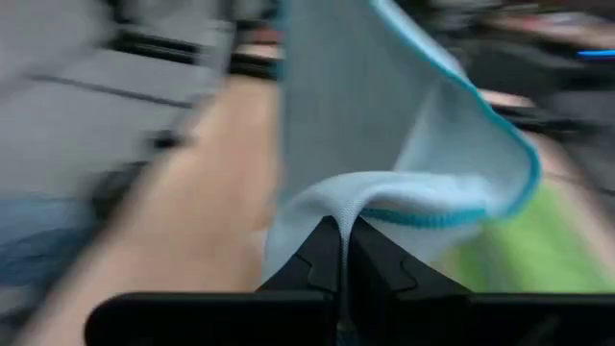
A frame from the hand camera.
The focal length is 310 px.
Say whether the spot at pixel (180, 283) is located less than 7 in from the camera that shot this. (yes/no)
no
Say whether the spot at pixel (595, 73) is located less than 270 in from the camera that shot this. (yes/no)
yes
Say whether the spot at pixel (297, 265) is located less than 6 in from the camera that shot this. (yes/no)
yes
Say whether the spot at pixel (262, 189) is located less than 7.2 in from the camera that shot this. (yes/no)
no
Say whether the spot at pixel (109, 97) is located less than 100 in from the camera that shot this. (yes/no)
yes
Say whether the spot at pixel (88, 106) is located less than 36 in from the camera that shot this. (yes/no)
no
